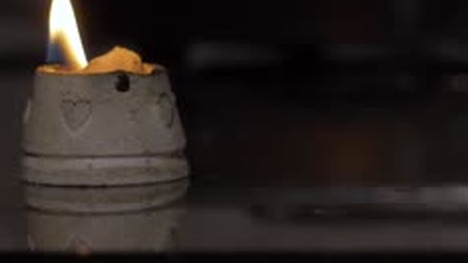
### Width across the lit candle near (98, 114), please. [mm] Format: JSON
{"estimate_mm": 64}

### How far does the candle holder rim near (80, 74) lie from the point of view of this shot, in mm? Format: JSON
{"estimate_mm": 1057}

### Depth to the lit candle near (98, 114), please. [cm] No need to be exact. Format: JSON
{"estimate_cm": 105}

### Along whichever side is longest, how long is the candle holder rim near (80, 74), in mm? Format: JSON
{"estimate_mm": 46}

